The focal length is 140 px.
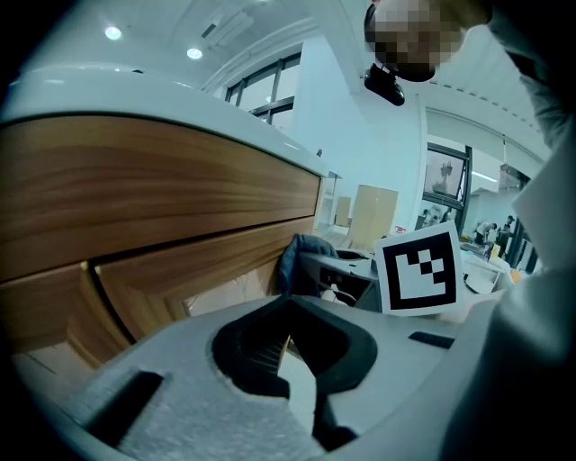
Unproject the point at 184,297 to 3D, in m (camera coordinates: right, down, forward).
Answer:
(-0.083, 0.056, 0.088)

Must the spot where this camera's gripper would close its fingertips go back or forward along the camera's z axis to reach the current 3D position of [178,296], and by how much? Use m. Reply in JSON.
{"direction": "back", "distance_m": 0.027}

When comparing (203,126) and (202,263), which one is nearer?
(203,126)

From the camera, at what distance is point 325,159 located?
2184mm

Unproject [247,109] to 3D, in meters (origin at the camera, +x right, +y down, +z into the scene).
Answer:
(-1.224, -3.664, 3.272)

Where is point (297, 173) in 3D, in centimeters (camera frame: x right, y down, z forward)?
(1.3, -7.5, 17.5)

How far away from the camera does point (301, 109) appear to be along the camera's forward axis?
2.199m

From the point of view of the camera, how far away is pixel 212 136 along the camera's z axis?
76mm

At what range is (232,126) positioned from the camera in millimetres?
82

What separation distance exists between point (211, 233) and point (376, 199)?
7.534ft

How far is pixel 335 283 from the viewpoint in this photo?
0.145 meters

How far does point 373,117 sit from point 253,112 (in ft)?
10.378

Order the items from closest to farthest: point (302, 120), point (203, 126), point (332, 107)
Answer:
point (203, 126) < point (332, 107) < point (302, 120)

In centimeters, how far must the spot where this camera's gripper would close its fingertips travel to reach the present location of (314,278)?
6.9

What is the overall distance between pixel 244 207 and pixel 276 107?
13.054 ft

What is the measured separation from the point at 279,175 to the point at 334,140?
2522 millimetres

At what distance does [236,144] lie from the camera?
0.093 m

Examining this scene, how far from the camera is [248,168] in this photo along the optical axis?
111mm

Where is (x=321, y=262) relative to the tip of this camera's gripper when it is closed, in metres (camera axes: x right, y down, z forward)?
(0.033, -0.013, 0.049)

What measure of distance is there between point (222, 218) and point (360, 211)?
2.274m

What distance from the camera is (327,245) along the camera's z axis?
19.7 centimetres

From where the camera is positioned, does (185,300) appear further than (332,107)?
No

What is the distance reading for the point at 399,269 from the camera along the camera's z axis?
82 millimetres

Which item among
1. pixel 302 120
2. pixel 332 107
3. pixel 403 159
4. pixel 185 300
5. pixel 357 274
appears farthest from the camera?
pixel 302 120

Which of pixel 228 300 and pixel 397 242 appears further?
pixel 228 300

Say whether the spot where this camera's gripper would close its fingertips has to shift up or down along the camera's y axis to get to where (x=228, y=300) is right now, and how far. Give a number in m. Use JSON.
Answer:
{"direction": "down", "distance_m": 0.024}

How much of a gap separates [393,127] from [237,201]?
2665 mm
